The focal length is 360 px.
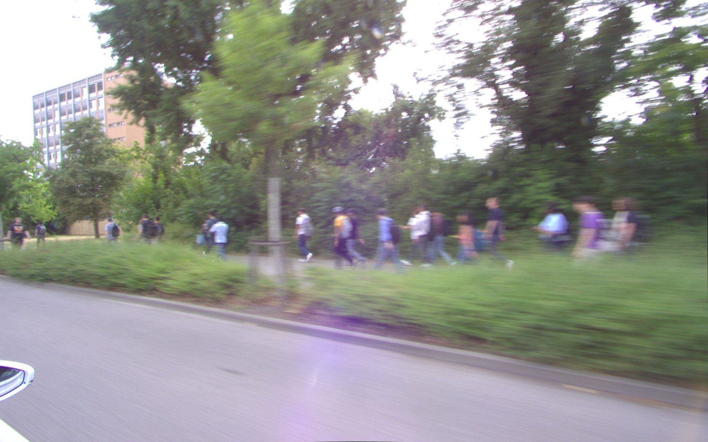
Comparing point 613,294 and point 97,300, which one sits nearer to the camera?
point 613,294

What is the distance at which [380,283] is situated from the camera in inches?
201

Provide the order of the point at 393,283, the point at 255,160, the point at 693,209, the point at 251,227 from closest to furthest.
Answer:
the point at 393,283
the point at 693,209
the point at 251,227
the point at 255,160

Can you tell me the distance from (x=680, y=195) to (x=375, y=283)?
8267 mm

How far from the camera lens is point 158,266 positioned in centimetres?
763

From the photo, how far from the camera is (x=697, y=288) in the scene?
10.9ft

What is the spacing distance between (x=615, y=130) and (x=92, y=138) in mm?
40108

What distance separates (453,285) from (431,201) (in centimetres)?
712

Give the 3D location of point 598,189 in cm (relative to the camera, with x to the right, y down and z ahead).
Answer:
(698, -106, 1038)

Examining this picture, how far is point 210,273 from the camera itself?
684cm

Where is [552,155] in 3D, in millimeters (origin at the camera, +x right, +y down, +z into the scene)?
(6133, -2146, 11222)

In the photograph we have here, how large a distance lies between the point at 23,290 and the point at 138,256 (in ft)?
11.0

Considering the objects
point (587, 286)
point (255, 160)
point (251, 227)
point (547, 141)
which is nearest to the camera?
point (587, 286)

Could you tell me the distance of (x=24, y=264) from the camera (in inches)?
406

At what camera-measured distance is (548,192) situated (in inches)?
392

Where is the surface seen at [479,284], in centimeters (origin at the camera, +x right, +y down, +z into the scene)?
(166, 72, 483)

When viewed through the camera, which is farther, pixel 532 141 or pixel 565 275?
pixel 532 141

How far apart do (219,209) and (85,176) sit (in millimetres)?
24426

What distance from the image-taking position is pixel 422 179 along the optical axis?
517 inches

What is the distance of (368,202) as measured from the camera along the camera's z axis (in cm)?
1350

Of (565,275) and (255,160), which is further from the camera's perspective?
(255,160)

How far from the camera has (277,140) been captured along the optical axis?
21.8 feet

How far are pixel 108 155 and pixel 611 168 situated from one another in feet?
133
